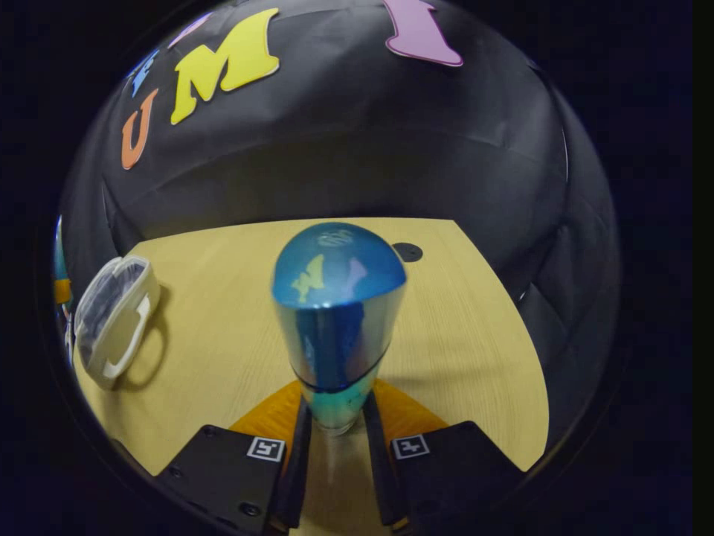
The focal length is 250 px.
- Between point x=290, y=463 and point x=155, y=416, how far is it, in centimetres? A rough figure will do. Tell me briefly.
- The straight-line distance between point x=155, y=416 and point x=290, y=463 is 22 centimetres.
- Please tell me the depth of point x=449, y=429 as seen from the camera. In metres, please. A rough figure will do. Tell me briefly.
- Point x=449, y=429 has a depth from the camera of 0.07 metres.
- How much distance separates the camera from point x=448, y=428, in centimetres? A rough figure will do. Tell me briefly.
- Measured from the camera, point x=448, y=428 is 7 centimetres away.
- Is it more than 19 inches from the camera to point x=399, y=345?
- No.
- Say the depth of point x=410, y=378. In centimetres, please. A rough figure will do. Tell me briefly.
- From the lens, point x=410, y=378 is about 20 centimetres away.
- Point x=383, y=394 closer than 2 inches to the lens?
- No.
